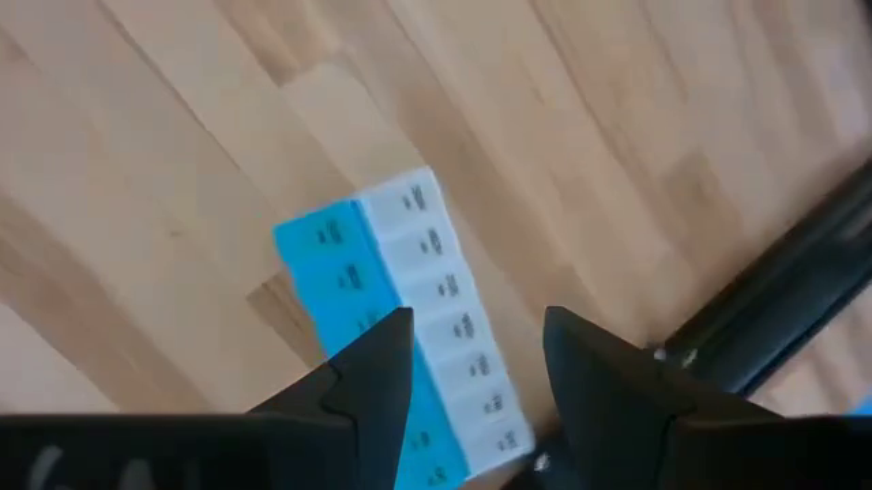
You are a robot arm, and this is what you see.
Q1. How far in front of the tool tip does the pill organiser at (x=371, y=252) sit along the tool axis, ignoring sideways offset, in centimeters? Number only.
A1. 12.7

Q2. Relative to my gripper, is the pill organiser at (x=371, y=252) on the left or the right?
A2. left

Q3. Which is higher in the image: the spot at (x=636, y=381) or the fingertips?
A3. the fingertips

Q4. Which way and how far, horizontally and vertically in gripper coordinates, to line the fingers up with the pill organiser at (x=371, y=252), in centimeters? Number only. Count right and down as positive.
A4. (-4.6, 3.1)

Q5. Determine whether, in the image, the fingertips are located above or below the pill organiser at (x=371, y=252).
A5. below

